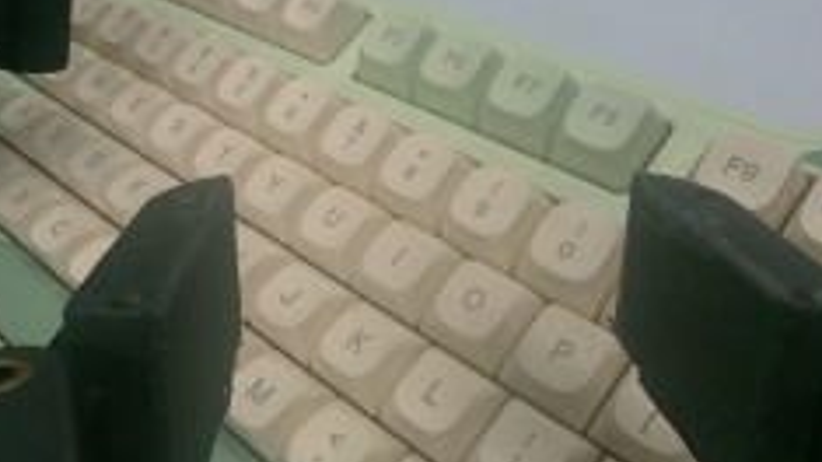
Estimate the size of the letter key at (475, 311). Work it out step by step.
Real span: about 1.8 cm
Edges: (439, 288), (518, 338)
Span in the image = sqrt((518 - 439)^2 + (338 - 288)^2) = 93 px
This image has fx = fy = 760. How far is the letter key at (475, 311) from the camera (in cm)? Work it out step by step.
Distance = focal length * real span / span in the image = 760 * 1.8 / 93 = 14.7 cm
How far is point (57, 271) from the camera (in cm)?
18.0
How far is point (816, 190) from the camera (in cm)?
12.9
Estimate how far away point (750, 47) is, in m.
0.202
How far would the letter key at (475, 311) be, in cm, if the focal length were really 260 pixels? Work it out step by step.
Distance = focal length * real span / span in the image = 260 * 1.8 / 93 = 5.0 cm
